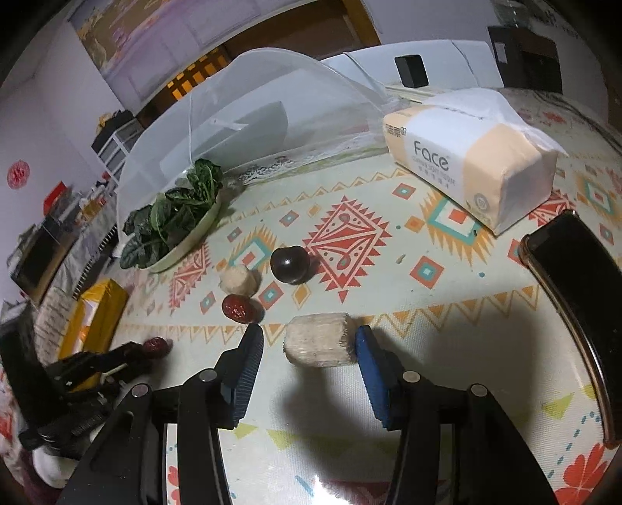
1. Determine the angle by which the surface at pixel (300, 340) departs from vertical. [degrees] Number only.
79
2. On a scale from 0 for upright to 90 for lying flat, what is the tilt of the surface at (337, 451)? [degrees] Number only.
90
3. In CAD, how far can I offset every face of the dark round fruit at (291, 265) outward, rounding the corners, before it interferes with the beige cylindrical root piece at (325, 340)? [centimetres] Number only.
4.3
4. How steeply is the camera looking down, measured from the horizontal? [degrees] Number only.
42
